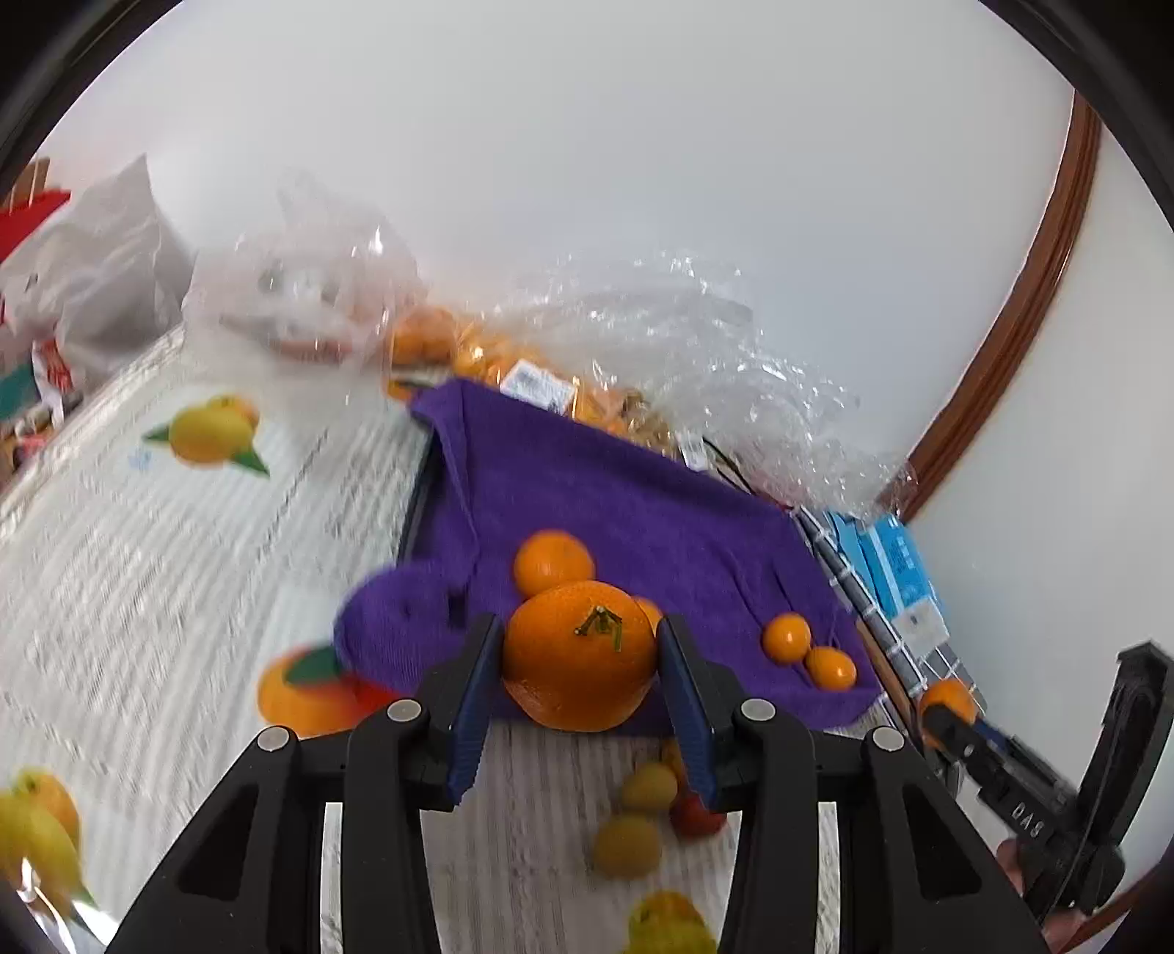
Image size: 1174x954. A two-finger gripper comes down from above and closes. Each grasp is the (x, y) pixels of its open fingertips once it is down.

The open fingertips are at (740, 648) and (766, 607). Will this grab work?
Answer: No

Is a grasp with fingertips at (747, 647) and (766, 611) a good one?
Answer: No

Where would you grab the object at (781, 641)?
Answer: [[746, 613], [806, 681]]

